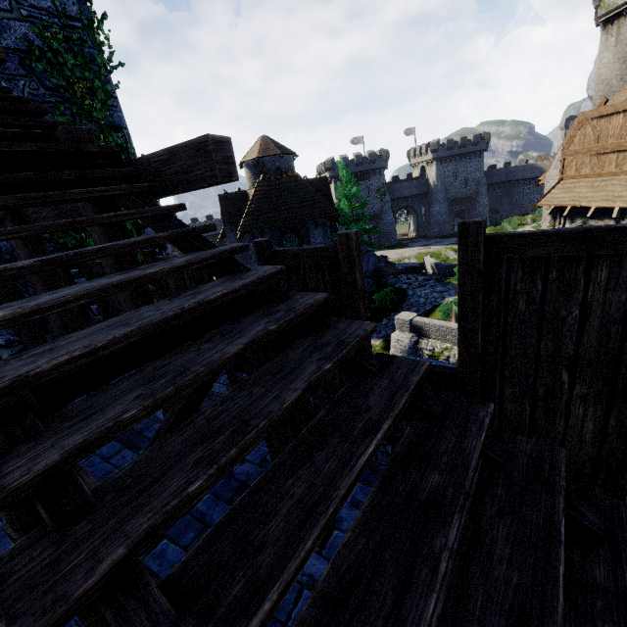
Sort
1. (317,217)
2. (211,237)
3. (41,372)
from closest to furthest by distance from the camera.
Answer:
(41,372)
(317,217)
(211,237)

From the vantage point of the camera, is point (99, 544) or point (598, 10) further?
point (598, 10)

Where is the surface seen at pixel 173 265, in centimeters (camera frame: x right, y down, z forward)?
(-87, -30, 195)

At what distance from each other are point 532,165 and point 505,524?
76.1 meters

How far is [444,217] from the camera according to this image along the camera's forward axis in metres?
61.8

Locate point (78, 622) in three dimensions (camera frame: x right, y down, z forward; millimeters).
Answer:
(-2025, 2667, 2705)

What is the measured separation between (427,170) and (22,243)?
2736 inches

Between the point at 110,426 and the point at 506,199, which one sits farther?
the point at 506,199

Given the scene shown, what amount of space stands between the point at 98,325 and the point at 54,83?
27.1ft

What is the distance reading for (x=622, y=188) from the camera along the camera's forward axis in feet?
46.6

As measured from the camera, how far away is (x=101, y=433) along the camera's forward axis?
42.9 inches

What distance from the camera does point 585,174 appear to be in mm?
16031

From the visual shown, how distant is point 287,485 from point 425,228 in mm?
71908

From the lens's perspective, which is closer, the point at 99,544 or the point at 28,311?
the point at 99,544

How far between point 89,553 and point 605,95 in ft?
180

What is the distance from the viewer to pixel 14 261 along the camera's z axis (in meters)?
6.36

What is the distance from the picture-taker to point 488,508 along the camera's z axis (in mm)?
1372

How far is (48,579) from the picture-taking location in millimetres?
817

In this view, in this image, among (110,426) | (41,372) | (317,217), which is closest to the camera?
(110,426)

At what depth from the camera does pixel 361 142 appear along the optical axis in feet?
211

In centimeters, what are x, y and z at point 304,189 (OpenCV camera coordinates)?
(-68, -902, 2283)

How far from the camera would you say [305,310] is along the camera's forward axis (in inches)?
75.9

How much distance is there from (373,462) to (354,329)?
7.58 feet
